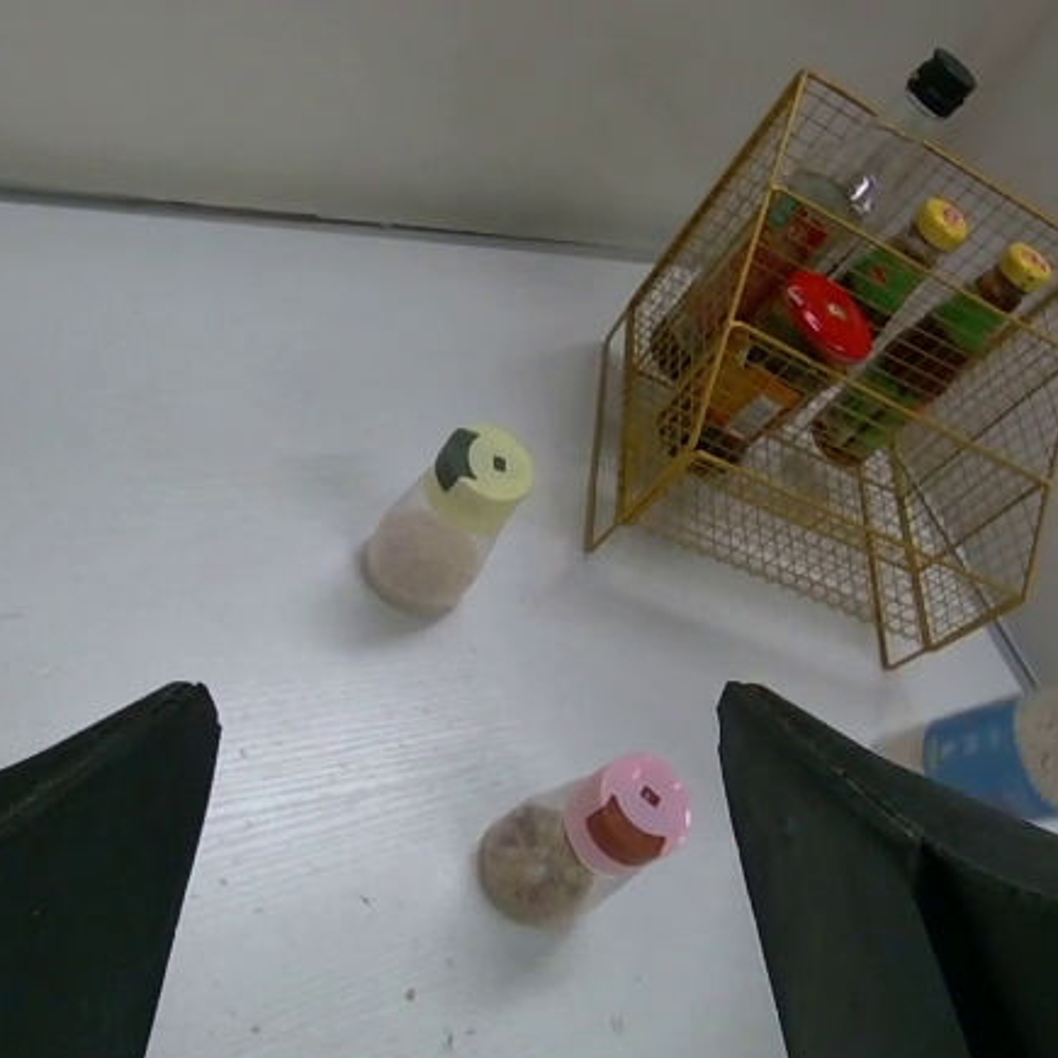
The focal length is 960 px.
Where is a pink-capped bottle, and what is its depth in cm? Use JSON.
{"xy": [575, 840], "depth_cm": 41.8}
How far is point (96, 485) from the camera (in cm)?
48.5
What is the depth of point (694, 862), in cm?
53.1
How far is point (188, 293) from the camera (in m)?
0.57
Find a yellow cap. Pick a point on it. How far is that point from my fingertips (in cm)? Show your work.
Where the fingertips would meet: at (465, 701), depth ≈ 14.9 cm
Yellow cap: at (477, 480), depth ≈ 45.8 cm
Ahead = object depth − fingertip depth = 45.8 − 14.9 = 30.9 cm
Right of the fingertips ≈ -0.6 cm
Down from the fingertips ≈ -7.2 cm
Distance = √(ahead² + right² + down²) = √(30.9² + (-0.6)² + (-7.2)²) = 31.7 cm
